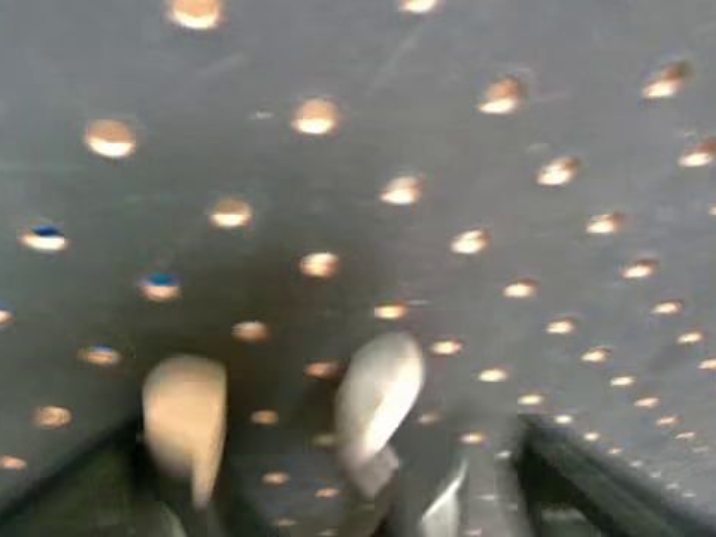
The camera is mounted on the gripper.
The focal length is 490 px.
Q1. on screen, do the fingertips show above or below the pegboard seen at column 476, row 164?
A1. below

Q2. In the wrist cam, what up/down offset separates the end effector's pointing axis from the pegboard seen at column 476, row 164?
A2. 5.6 cm up

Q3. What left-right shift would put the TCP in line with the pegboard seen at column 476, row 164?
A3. 2.5 cm right

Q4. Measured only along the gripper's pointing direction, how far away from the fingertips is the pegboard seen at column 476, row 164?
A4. 0.8 cm

